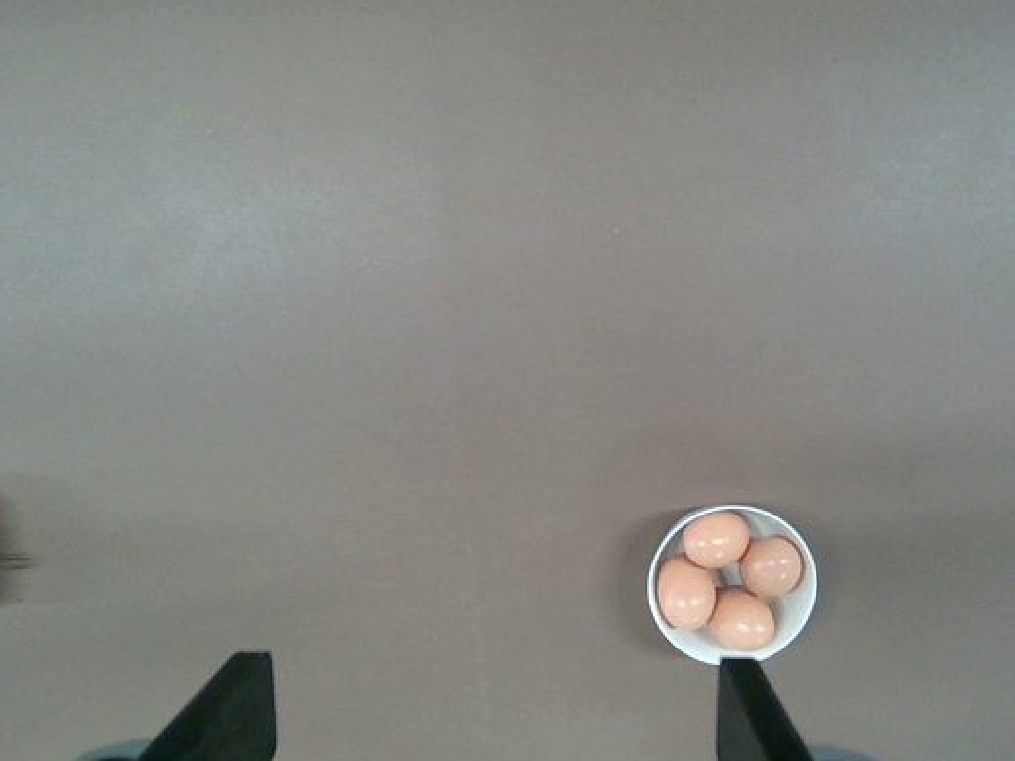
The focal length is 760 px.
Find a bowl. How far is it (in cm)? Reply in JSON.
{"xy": [793, 609], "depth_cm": 54.4}
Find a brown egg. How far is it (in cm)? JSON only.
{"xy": [740, 625], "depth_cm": 52.1}
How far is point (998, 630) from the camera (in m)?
0.576
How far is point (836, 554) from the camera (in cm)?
57.2
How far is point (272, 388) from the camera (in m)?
0.567
